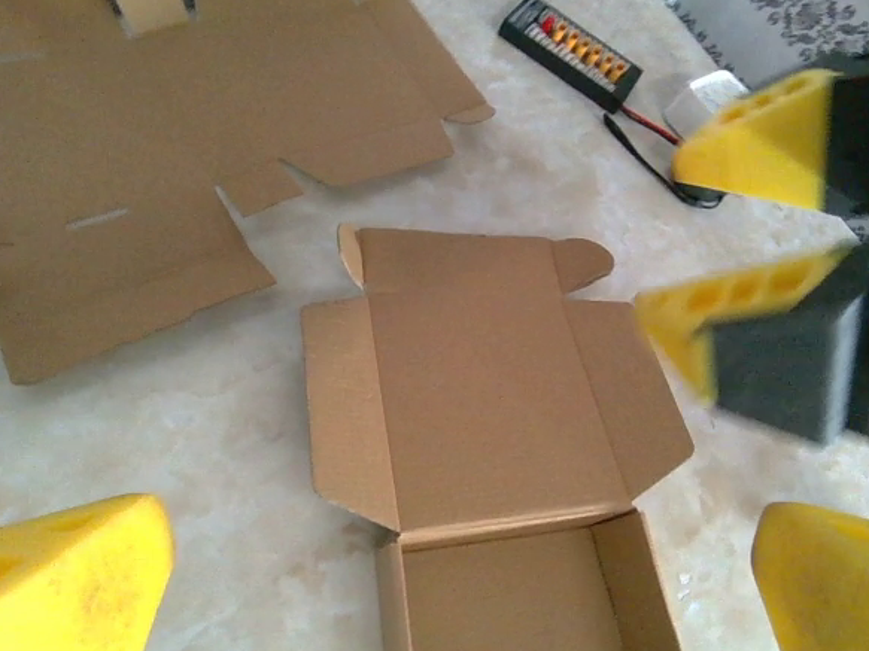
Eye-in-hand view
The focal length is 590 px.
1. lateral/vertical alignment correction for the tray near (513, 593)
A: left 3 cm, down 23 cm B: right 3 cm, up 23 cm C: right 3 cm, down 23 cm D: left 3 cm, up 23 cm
C
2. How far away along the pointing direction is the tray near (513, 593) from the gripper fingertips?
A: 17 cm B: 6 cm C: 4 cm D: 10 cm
A
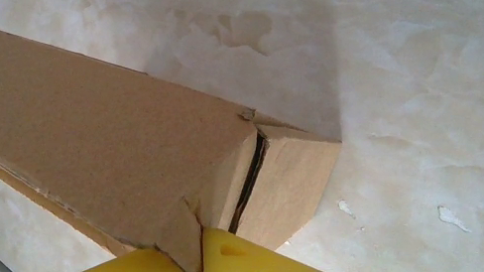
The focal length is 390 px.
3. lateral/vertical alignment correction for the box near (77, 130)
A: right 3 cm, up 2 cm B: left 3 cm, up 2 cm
B
